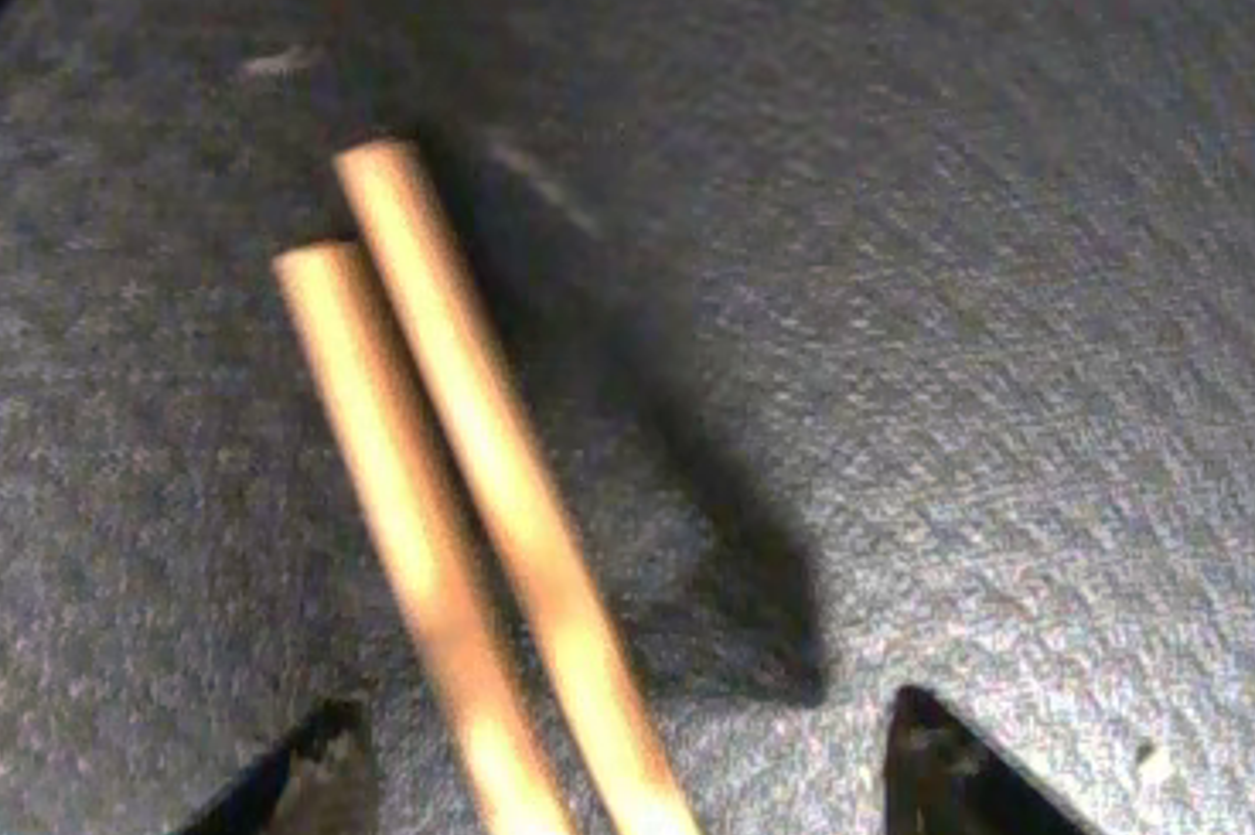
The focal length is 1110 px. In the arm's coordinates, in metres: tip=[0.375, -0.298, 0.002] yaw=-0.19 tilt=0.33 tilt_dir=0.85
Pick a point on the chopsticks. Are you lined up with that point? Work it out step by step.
Chopsticks: pixel (427, 478)
Going straight down, the gripper lands at: (630, 748)
Gap right in the image ≈ -0.016 m
Gap up in the image ≈ 0.024 m
Image right, in the arm's axes = (cos(yaw), sin(yaw)) = (cos(-0.19), sin(-0.19)) = (0.982, -0.189)
Image up, in the arm's axes = (-sin(yaw), cos(yaw)) = (0.189, 0.982)
Move = gap right · image right + gap up · image up = -0.016 · (0.982, -0.189) + 0.024 · (0.189, 0.982) = (-0.011, 0.027) m
Goal = tip + move = (0.375, -0.298) + (-0.011, 0.027) = (0.364, -0.271) m
Distance to move = √((-0.011)² + 0.027²) = 0.029 m
Lined up (within 0.02 m)? 0.029 ≥ 0.02, so no
